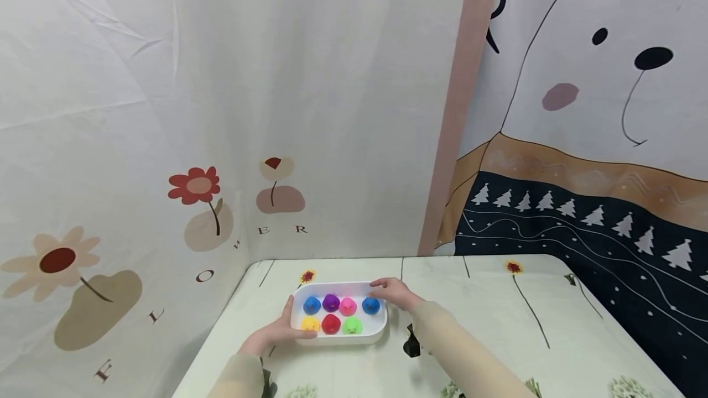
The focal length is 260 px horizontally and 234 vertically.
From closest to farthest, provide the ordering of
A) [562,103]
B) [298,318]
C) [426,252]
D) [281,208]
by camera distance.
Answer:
[562,103] < [298,318] < [281,208] < [426,252]

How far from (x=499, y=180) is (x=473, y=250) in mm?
271

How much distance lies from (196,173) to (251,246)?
35.0 cm

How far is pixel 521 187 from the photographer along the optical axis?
27.56 inches

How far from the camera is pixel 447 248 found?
0.822 meters

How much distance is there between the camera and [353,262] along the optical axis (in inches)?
34.20

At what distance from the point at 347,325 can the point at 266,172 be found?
466mm

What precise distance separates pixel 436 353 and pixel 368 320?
265 millimetres

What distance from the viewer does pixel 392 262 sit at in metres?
0.847

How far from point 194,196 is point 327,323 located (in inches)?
17.75

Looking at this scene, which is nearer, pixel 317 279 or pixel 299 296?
pixel 299 296

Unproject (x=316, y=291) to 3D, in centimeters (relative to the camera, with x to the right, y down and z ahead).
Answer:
(-13.0, 28.5, 71.9)

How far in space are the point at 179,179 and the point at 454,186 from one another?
2.132 ft

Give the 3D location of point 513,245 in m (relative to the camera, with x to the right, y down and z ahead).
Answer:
(0.470, 0.166, 0.818)

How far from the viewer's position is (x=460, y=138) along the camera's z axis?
0.617 meters

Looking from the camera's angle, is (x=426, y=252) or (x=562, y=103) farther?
(x=426, y=252)

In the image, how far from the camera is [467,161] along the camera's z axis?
659 mm

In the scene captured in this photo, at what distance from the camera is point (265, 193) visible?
0.722 meters

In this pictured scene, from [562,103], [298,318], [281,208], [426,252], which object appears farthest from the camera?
[426,252]

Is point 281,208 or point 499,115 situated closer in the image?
point 499,115

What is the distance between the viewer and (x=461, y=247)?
824mm

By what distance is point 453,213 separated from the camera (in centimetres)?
75.2

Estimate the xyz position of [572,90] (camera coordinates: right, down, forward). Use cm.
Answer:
(43.3, -25.0, 54.1)
